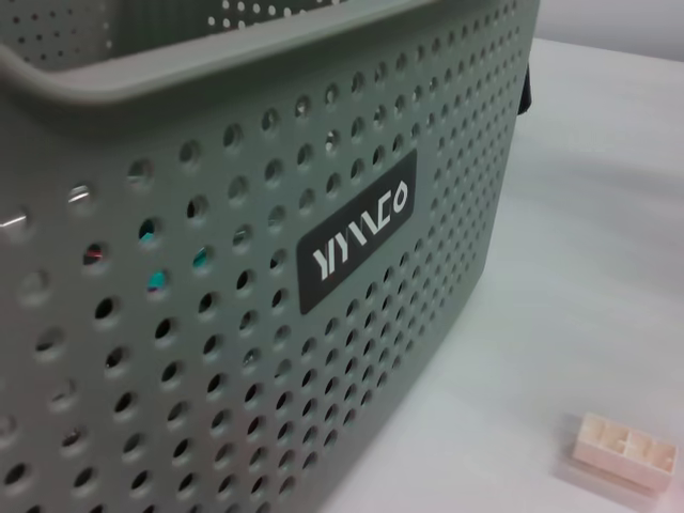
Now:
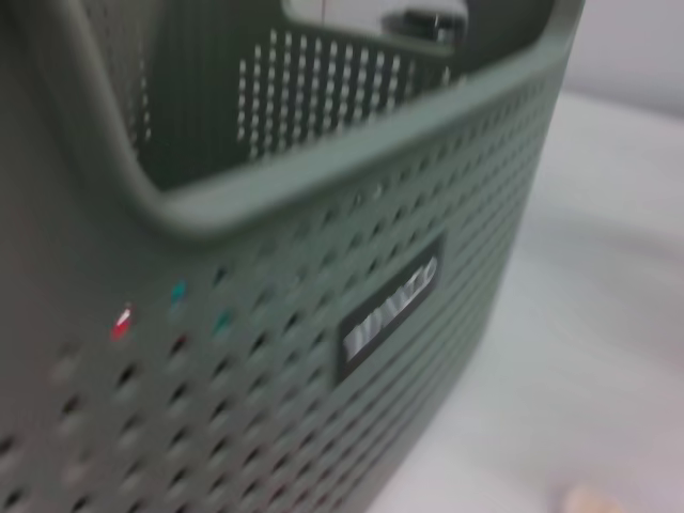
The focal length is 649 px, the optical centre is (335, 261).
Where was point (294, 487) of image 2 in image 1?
[273, 421]
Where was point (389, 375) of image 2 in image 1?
[372, 306]
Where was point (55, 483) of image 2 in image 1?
out of view
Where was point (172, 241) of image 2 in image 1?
[57, 124]
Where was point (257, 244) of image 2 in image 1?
[176, 141]
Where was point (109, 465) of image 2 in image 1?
[32, 384]
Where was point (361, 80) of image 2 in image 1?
hidden
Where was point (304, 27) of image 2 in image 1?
out of view
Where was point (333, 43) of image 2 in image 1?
out of view
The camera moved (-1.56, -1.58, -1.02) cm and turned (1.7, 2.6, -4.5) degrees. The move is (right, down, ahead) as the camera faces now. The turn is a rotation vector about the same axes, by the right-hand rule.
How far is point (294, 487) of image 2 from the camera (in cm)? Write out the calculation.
Same point in image 1: (273, 421)
Lens distortion: small
Corrected for the turn = (273, 421) rotated by (-1.7, -2.6, 4.5) degrees = (229, 436)
Shift in x = 229 - 294 = -65 px
Pixels from centre = 229 - 335 = -106 px
Depth = (focal length × move right - pixels from centre × move ahead) / shift = (649 × (-1.56) - (-106) × (-1.02)) / (-65) = (-1012.44 - 108.12) / (-65) = -1120.56 / (-65) = 17.2 cm
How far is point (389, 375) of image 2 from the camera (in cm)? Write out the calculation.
Same point in image 1: (372, 306)
Lens distortion: small
Corrected for the turn = (372, 306) rotated by (-1.7, -2.6, 4.5) degrees = (338, 327)
Shift in x = 338 - 389 = -51 px
Pixels from centre = 338 - 335 = 3 px
Depth = (focal length × move right - pixels from centre × move ahead) / shift = (649 × (-1.56) - 3 × (-1.02)) / (-51) = (-1012.44 - (-3.06)) / (-51) = -1009.38 / (-51) = 19.8 cm
